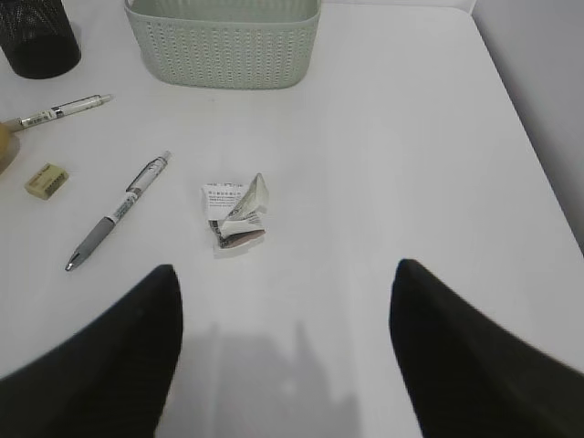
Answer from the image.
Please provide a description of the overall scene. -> A crumpled, pale piece of wrapper or paper lies on a white table, with two pens and a small yellowish block to its left. A muted green basket and a black container stand at the top of the view, and part of a rounded brown object is visible at the left edge. Two dark, blurred gripper fingers extend into the view from the bottom.
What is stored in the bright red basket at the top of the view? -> The basket at the top of the view is not bright red; it is a muted, greyish green.
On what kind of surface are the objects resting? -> The objects are resting on a smooth white tabletop.
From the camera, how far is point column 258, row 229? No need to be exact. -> 16 in
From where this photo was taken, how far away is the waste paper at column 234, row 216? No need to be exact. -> 16 in
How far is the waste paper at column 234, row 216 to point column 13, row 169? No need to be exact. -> 9 in
